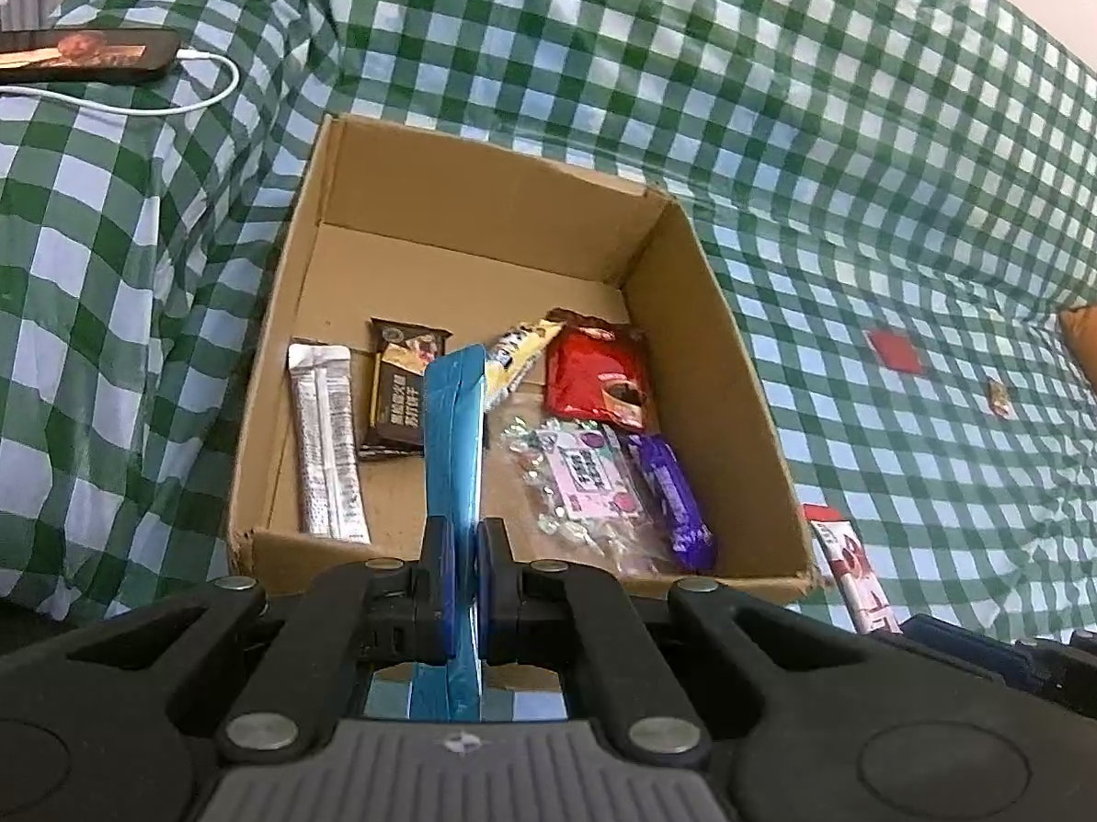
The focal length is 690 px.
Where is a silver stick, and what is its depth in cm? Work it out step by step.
Position in the image: (327, 456)
Opposite edges: (298, 448), (354, 442)
Size in pixels = sqrt((354 - 298)^2 + (448 - 442)^2) = 56 px
Actual size: about 3.3 cm
Distance = focal length * actual size / size in pixels = 690 * 3.3 / 56 = 40.7 cm
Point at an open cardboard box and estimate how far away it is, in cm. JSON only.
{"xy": [725, 350], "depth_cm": 42.5}
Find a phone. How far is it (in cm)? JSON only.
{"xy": [68, 56], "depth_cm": 37.1}
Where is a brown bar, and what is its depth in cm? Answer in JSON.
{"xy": [405, 396], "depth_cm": 42.1}
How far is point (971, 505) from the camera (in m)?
0.55
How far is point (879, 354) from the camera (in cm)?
68.0
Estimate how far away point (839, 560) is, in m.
0.46
